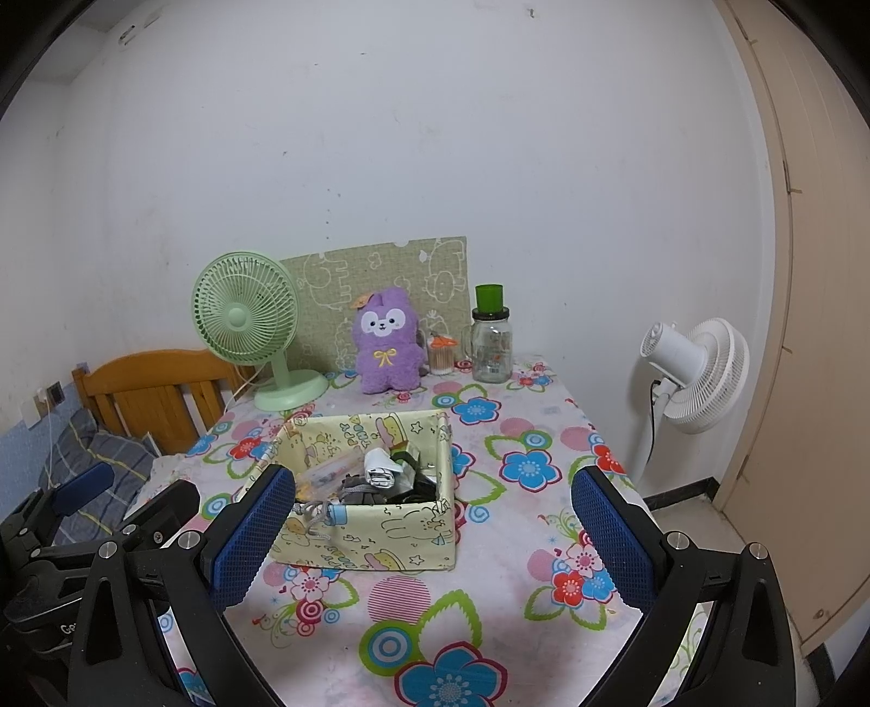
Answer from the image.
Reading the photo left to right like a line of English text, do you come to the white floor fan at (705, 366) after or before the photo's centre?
after
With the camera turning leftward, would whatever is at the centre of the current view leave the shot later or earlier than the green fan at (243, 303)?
earlier
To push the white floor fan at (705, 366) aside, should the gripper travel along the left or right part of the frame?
right
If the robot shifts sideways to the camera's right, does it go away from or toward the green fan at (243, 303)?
away from
